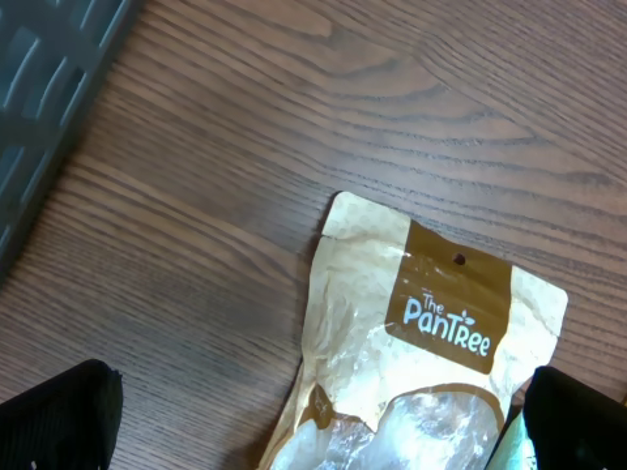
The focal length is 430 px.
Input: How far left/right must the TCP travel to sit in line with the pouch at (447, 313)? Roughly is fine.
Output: Right: 7 centimeters.
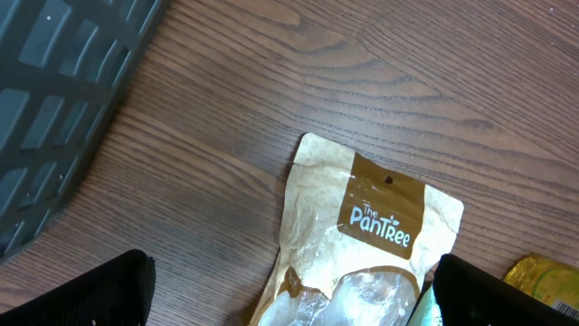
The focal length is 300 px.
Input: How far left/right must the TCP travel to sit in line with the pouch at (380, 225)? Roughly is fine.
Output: Right: 7 centimeters.
